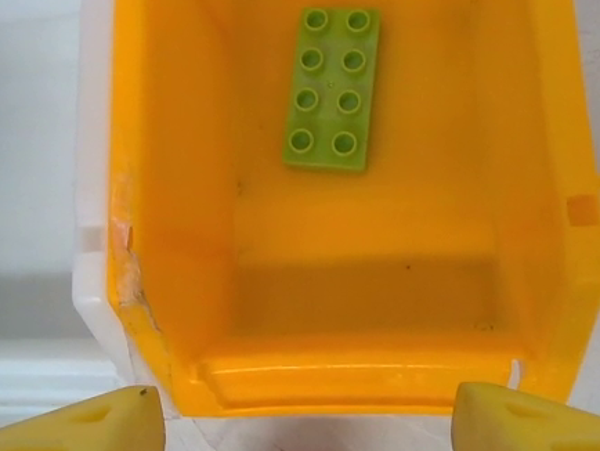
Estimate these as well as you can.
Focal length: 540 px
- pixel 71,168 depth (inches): 9.2
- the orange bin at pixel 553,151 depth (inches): 5.0
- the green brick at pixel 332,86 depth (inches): 8.1
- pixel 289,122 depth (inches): 8.1
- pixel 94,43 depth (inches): 6.0
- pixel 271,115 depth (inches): 8.6
